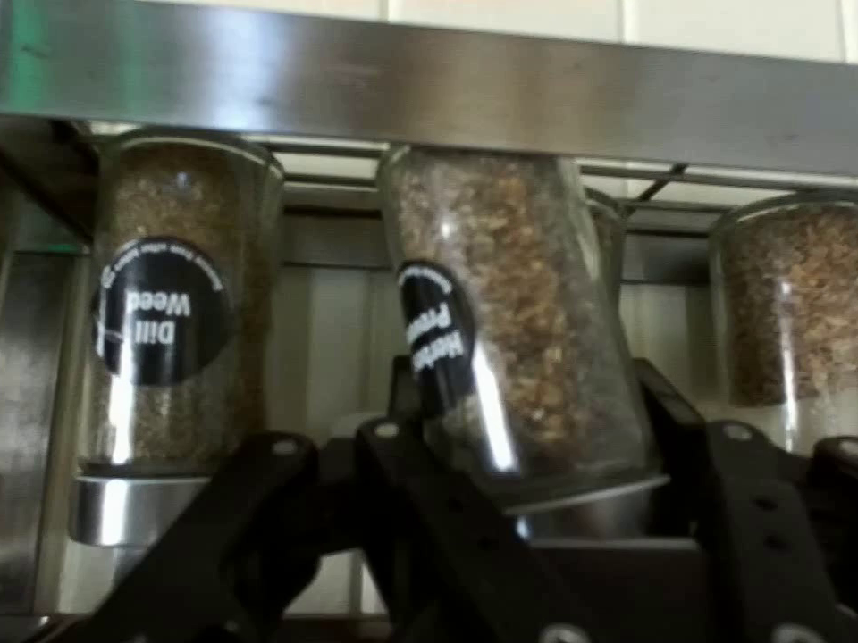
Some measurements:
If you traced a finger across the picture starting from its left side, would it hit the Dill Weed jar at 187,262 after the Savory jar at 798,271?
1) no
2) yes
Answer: 1
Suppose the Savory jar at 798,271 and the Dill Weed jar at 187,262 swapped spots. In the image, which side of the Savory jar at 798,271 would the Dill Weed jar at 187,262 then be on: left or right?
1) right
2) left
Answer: 1
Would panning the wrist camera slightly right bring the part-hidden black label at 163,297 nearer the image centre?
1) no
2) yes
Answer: 1
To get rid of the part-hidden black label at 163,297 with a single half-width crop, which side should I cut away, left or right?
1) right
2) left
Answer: 2
